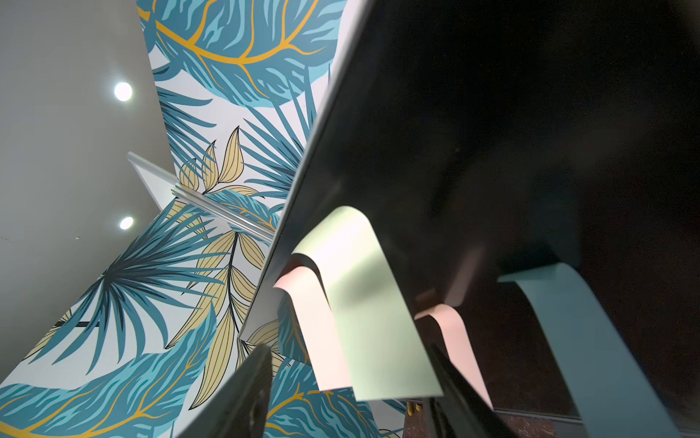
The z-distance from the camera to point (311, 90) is 44.8 cm.
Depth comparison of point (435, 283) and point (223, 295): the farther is point (223, 295).
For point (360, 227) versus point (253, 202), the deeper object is point (253, 202).
